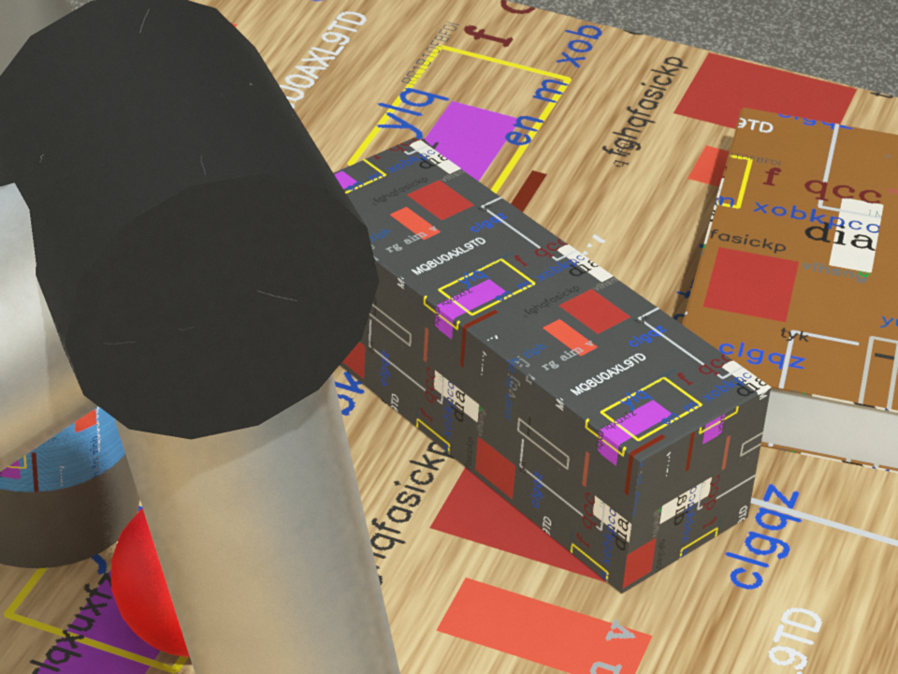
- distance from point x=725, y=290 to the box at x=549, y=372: 138 millimeters
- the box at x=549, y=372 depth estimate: 928 millimeters
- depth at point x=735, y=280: 1041 millimeters
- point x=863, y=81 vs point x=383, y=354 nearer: Point x=383, y=354
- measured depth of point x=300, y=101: 1191 millimeters
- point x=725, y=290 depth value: 1035 millimeters
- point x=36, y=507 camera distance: 909 millimeters
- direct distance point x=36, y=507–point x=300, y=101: 345 millimeters
